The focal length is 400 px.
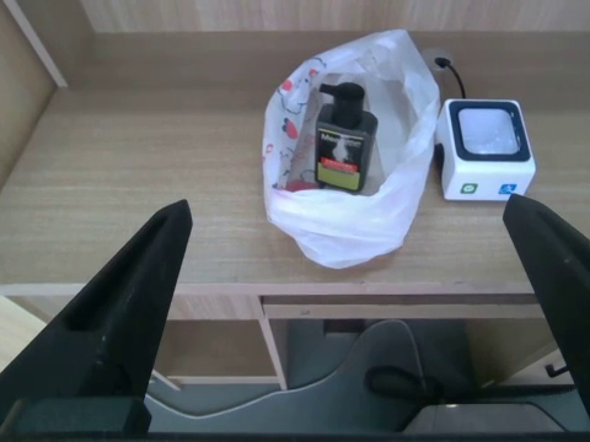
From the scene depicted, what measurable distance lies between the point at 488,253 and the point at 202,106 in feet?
1.37

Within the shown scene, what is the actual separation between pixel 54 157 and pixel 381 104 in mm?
433

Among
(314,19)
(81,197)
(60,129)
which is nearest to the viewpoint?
(81,197)

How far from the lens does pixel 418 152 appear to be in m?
0.46

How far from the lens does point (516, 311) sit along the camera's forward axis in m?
0.52

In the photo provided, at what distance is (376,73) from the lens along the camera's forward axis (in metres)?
0.57

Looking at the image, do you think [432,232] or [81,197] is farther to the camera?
[81,197]

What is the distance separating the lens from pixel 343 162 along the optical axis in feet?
1.46

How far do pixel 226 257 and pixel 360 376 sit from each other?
2.347 feet

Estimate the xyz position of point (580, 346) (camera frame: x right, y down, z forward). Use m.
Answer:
(0.067, 0.029, 0.091)

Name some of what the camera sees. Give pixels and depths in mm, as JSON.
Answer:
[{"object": "bag", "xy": [344, 227], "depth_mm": 380}]

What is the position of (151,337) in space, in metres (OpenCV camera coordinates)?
(-0.036, 0.030, 0.104)

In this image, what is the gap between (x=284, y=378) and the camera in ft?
3.01

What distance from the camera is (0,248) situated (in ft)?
1.48

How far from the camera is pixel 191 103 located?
22.87 inches

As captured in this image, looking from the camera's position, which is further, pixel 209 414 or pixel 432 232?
pixel 209 414

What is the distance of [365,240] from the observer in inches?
15.35

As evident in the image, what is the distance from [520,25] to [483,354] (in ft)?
2.37
